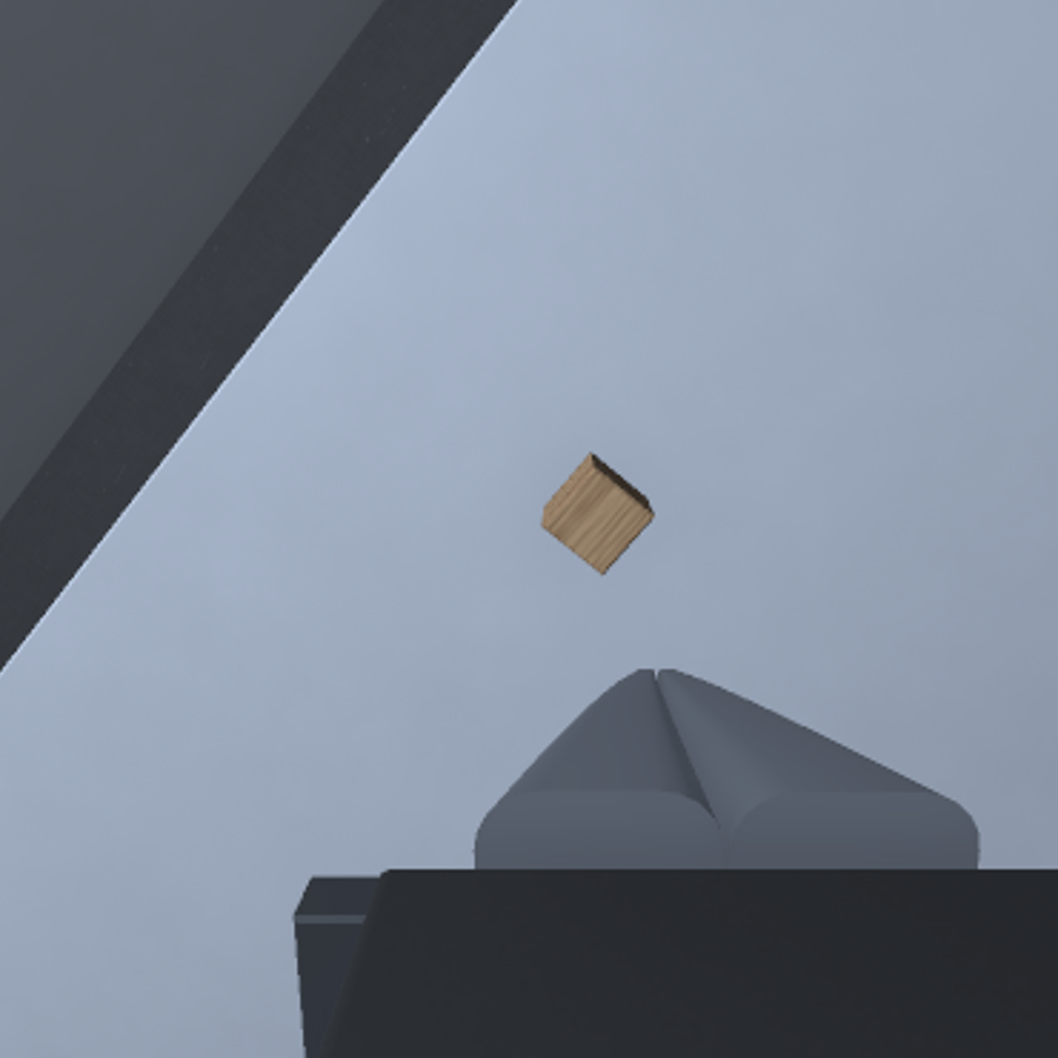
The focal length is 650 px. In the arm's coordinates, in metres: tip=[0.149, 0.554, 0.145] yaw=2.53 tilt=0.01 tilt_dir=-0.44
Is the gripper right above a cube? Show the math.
Cube: at (596, 513)
Going straight down, the gripper lands at: (616, 524)
Gap right in the picture ~ -0.007 m
Gap up in the picture ~ 0.003 m
Picture right, in the arm's axes = (cos(yaw), sin(yaw)) = (cos(2.53), sin(2.53)) = (-0.819, 0.574)
Picture up, in the arm's axes = (-sin(yaw), cos(yaw)) = (-0.574, -0.819)
Move = gap right * picture right + gap up * picture up = -0.007 * (-0.819, 0.574) + 0.003 * (-0.574, -0.819) = (0.004, -0.006) m
New position = tip + move = (0.149, 0.554) + (0.004, -0.006) = (0.153, 0.548) m
Length of the move = sqrt(0.004**2 + (-0.006)**2) = 0.007 m
Lined up (within 0.02 m)? 0.007 < 0.02, so yes
